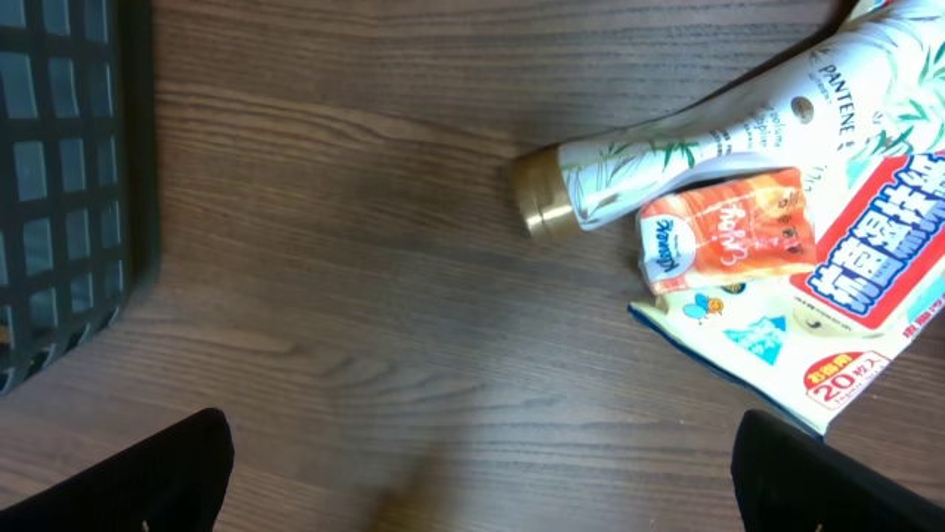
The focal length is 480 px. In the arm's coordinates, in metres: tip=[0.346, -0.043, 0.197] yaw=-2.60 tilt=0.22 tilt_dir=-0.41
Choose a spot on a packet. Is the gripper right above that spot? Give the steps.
Packet: pixel (727, 234)
Where the gripper would land: (516, 231)
Error right in the image ≈ 0.104 m
Error up in the image ≈ 0.012 m
Image right, in the arm's axes = (cos(yaw), sin(yaw)) = (cos(-2.60), sin(-2.60)) = (-0.857, -0.516)
Image up, in the arm's axes = (-sin(yaw), cos(yaw)) = (0.516, -0.857)
Move = error right * image right + error up * image up = 0.104 * (-0.857, -0.516) + 0.012 * (0.516, -0.857) = (-0.083, -0.064) m
New position = tip + move = (0.346, -0.043) + (-0.083, -0.064) = (0.263, -0.107) m
Length of the move = sqrt((-0.083)^2 + (-0.064)^2) = 0.105 m
Lined up (within 0.02 m)? 0.105 >= 0.02, so no
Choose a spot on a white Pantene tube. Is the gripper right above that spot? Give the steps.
White Pantene tube: pixel (848, 104)
Where the gripper would land: (516, 231)
Error right in the image ≈ 0.139 m
Error up in the image ≈ 0.072 m
Image right, in the arm's axes = (cos(yaw), sin(yaw)) = (cos(-2.60), sin(-2.60)) = (-0.857, -0.516)
Image up, in the arm's axes = (-sin(yaw), cos(yaw)) = (0.516, -0.857)
Move = error right * image right + error up * image up = 0.139 * (-0.857, -0.516) + 0.072 * (0.516, -0.857) = (-0.082, -0.133) m
New position = tip + move = (0.346, -0.043) + (-0.082, -0.133) = (0.264, -0.176) m
Length of the move = sqrt((-0.082)^2 + (-0.133)^2) = 0.156 m
Lined up (within 0.02 m)? 0.156 >= 0.02, so no
